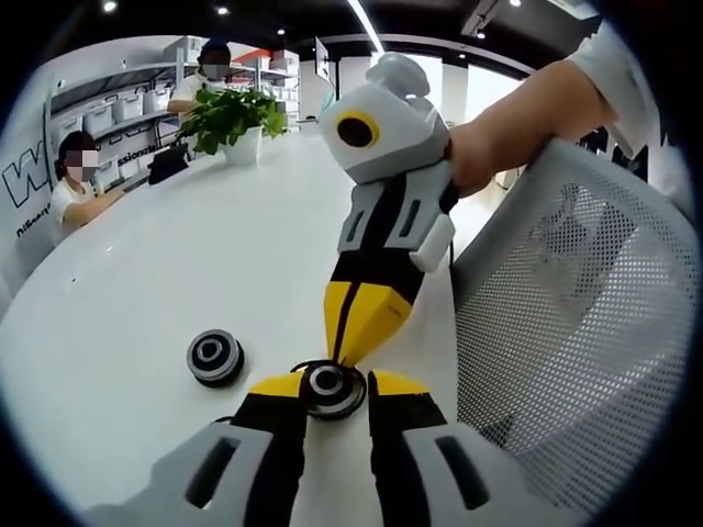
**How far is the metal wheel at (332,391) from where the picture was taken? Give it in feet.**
0.4

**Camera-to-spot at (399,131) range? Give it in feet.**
0.4

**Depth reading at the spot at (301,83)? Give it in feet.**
13.1

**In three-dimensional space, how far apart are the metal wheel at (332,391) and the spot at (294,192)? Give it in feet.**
1.2

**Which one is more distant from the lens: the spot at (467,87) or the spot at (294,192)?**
spot at (467,87)

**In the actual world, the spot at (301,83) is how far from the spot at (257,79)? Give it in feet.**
7.3

